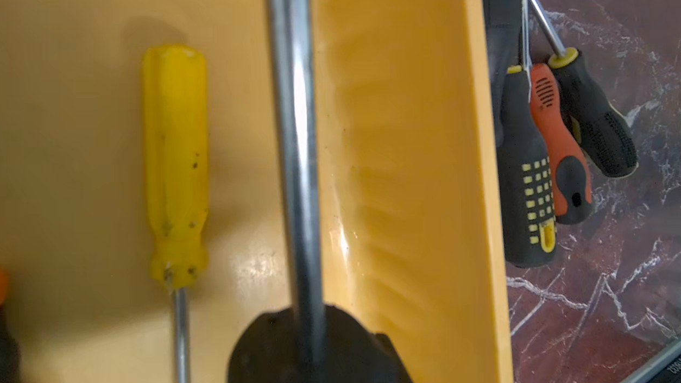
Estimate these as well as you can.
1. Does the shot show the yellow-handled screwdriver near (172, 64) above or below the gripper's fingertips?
Above.
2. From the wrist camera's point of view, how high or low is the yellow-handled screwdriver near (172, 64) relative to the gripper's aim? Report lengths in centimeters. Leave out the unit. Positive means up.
+6.0
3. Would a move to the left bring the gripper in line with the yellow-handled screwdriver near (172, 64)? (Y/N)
Y.
